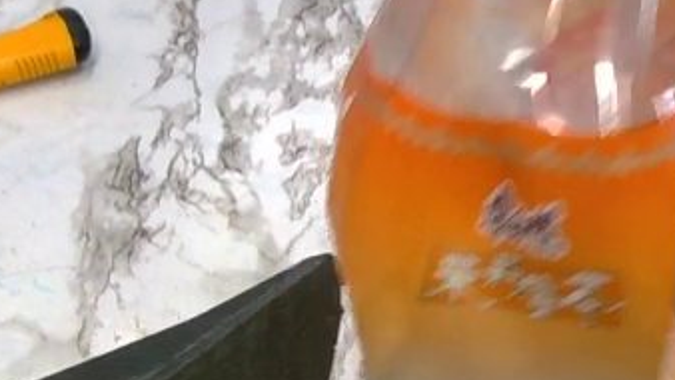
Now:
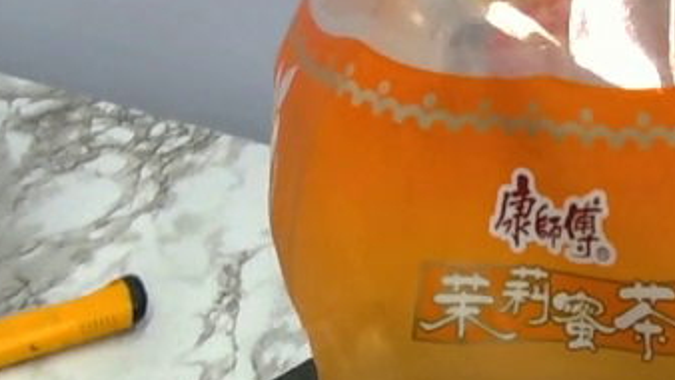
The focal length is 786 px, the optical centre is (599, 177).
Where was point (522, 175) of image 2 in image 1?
moved
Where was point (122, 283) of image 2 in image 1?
[59, 17]
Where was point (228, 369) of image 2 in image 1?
[192, 115]
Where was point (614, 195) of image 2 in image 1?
moved
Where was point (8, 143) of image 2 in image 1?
out of view
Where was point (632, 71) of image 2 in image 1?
moved
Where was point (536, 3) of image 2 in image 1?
moved
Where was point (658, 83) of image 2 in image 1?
moved
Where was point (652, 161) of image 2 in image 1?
moved
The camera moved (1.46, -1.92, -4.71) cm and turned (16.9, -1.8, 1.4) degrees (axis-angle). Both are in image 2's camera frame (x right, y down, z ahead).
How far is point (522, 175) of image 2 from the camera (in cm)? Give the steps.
Same point in image 1: it moved, so can't triangulate
Estimated depth ≈ 7.3 cm
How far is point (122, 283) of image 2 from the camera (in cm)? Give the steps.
Same point in image 1: (59, 17)
Lens distortion: too large to triangulate
Estimated depth ≈ 50.8 cm
